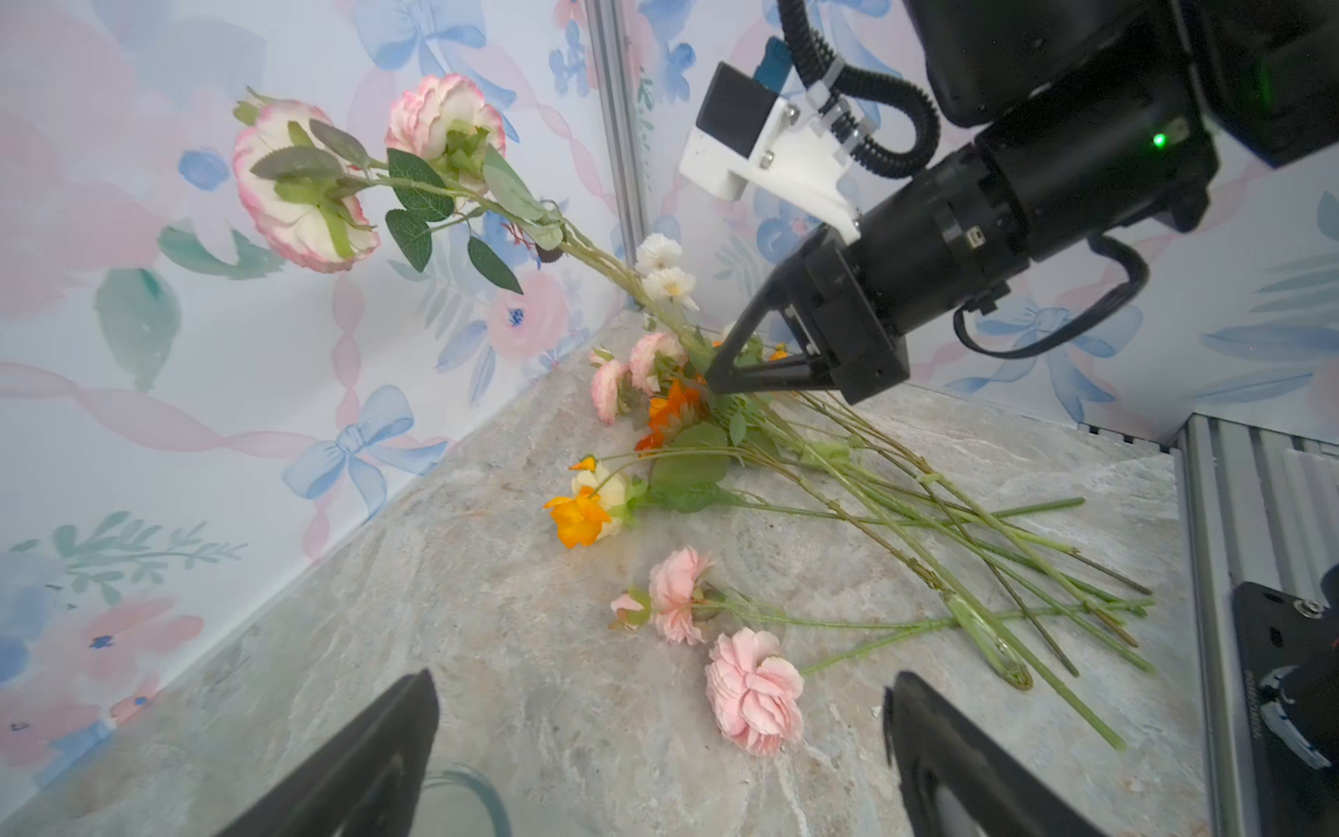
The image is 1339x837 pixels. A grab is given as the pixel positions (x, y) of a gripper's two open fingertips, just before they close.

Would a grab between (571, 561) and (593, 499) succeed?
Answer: No

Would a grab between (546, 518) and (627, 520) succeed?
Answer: Yes

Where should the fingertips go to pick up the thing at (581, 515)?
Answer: [[540, 523], [629, 531]]

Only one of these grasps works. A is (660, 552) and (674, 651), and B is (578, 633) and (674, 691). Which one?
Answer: A

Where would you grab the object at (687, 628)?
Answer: [[665, 552], [695, 650]]

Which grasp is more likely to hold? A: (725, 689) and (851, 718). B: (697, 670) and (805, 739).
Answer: B

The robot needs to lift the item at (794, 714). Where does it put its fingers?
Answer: [[694, 680], [815, 702]]

